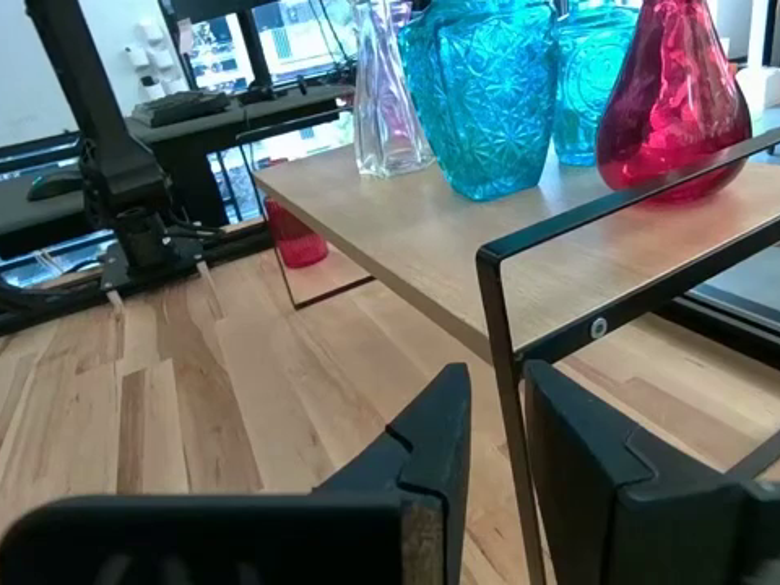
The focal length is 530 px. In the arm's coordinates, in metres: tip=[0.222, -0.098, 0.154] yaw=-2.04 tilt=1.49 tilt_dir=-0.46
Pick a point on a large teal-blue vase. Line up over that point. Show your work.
Large teal-blue vase: at (481, 88)
Going straight down, the gripper lands: below the image
Error right in the image ~ 0.013 m
Error up in the image ~ 0.189 m
Image right, in the arm's axes = (cos(yaw), sin(yaw)) = (cos(-2.04), sin(-2.04)) = (-0.452, -0.892)
Image up, in the arm's axes = (-sin(yaw), cos(yaw)) = (0.892, -0.452)
Move = error right * image right + error up * image up = 0.013 * (-0.452, -0.892) + 0.189 * (0.892, -0.452) = (0.163, -0.097) m
Goal = tip + move = (0.222, -0.098) + (0.163, -0.097) = (0.385, -0.195) m
Length of the move = sqrt(0.163**2 + (-0.097)**2) = 0.190 m
Lined up already (within 0.02 m)? 0.190 >= 0.02, so no
